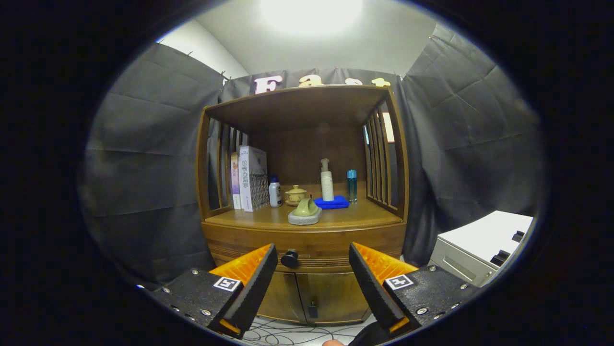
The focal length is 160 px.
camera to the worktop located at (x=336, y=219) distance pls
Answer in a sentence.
Relative to the camera, the worktop located at (x=336, y=219) sits at a depth of 392 mm.

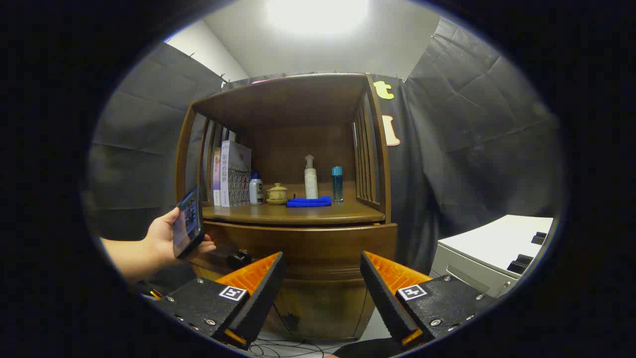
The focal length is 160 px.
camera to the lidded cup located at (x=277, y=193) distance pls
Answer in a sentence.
Relative to the camera, the lidded cup located at (x=277, y=193) sits at a depth of 548 mm.

